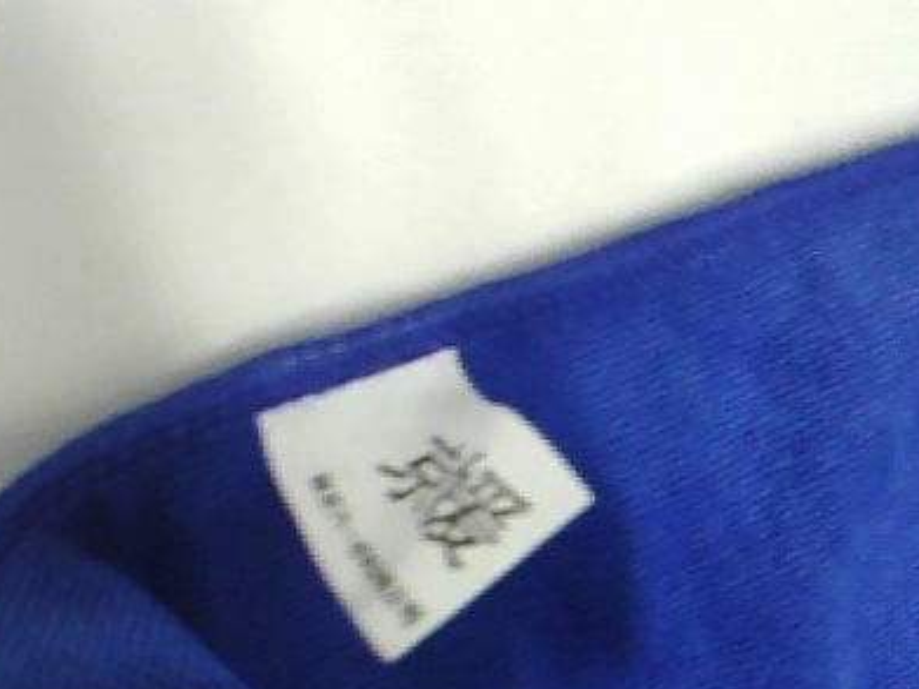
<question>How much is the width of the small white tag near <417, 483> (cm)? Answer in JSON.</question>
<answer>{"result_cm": 2.5}</answer>
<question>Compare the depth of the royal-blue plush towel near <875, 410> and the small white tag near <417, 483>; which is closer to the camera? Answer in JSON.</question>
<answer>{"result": "small white tag"}</answer>
